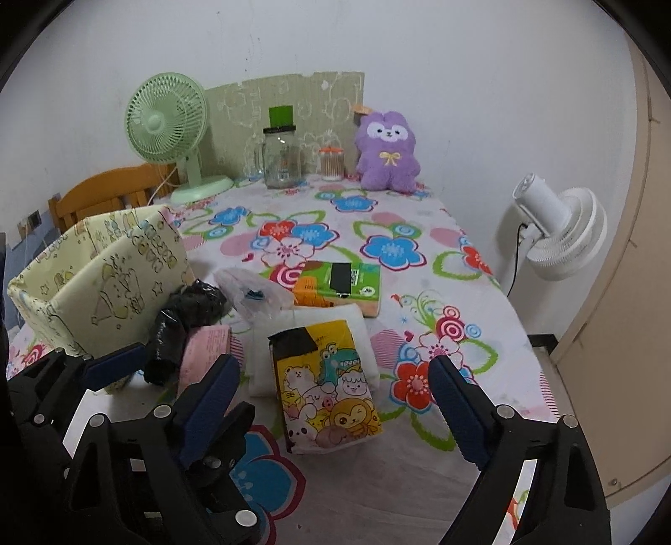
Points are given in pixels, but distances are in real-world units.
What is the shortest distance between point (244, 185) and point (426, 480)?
0.662 meters

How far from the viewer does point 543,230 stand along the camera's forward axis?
19.18 inches

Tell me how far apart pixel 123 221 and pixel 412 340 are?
0.322 m

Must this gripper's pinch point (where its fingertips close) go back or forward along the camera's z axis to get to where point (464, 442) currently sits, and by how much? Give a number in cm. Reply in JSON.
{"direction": "back", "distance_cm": 6.0}

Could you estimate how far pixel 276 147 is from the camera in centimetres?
48.3

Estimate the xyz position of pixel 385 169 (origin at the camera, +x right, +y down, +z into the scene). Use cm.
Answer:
(10.7, -24.4, 48.7)

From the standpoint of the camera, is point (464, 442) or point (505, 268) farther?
point (505, 268)

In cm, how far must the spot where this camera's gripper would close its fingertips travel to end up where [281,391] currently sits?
3.7

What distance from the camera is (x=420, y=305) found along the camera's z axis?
23.3 cm

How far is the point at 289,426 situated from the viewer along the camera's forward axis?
0.398 ft

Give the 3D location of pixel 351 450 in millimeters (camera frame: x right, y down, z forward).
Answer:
(11, 98, 133)

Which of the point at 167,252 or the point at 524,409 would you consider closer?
the point at 524,409

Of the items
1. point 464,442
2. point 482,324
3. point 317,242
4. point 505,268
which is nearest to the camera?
point 464,442

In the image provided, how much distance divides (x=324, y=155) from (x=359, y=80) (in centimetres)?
23.1

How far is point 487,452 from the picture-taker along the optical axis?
0.056 m

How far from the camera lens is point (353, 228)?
0.363 meters

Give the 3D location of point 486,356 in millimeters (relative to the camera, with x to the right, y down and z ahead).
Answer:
(127, 57, 182)

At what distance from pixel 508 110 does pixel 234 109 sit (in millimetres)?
750

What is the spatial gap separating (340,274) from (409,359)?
0.094 m

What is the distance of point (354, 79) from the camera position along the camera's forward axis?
484 mm

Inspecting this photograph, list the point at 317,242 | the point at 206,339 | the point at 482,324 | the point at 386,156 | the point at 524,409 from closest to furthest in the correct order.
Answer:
the point at 524,409, the point at 206,339, the point at 482,324, the point at 317,242, the point at 386,156

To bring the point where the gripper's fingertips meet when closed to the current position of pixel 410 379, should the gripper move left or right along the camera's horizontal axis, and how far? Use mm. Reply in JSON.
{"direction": "right", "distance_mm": 54}

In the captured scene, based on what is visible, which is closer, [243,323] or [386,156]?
[243,323]

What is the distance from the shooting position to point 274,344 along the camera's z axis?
0.491 feet

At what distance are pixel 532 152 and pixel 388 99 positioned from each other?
1.498ft

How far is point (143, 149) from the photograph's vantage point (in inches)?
15.60

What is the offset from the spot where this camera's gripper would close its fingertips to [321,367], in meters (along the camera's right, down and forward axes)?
(-0.008, 0.008, 0.009)
